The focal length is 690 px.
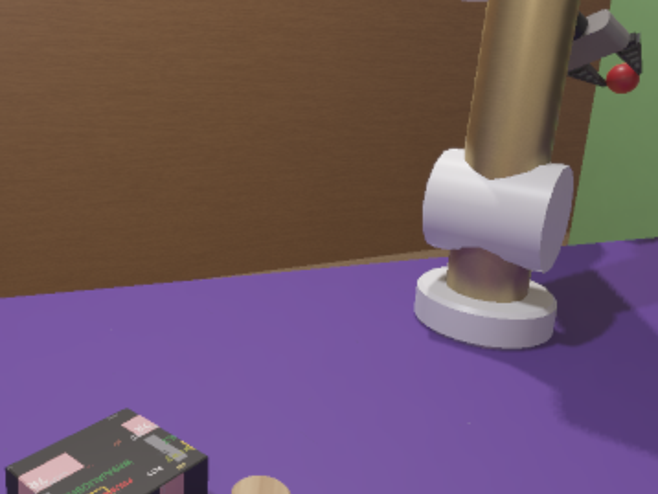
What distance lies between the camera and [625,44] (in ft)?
3.177

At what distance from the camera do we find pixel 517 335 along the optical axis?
628mm

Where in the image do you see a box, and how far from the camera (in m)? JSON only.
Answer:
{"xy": [105, 489], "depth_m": 0.355}

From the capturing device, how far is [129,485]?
36.0 centimetres

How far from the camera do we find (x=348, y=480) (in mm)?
435
